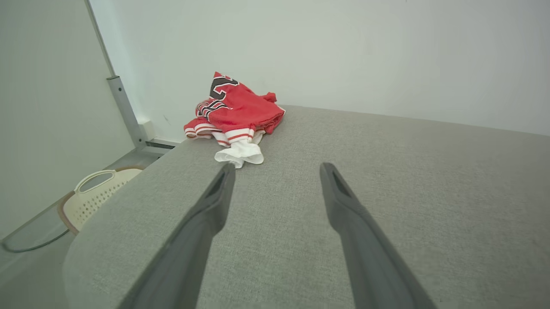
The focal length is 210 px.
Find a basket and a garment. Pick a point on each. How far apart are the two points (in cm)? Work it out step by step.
Basket: pixel (80, 204), depth: about 57.9 cm
Garment: pixel (239, 115), depth: about 36.1 cm
Gap across the image: about 54.8 cm
Depth gap = 57.9 - 36.1 = 21.8 cm
Total distance = sqrt(gap across the image^2 + depth gap^2) = sqrt(54.8^2 + 21.8^2) = 59.0 cm
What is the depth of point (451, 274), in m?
0.18
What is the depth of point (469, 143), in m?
0.34
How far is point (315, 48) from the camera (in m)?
0.60
